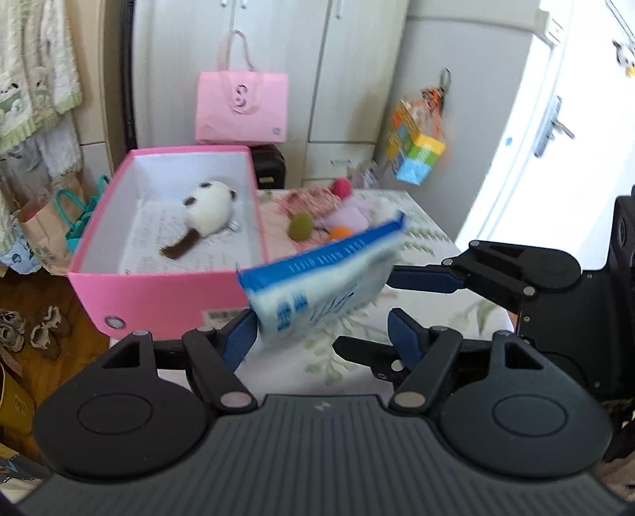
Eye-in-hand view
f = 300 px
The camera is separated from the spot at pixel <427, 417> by 0.054 m.
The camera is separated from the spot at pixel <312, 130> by 1.185 m.
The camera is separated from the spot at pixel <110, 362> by 0.068 m.
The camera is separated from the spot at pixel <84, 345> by 0.823 m.
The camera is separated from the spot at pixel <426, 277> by 0.189 m.
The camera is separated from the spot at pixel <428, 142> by 0.877 m.
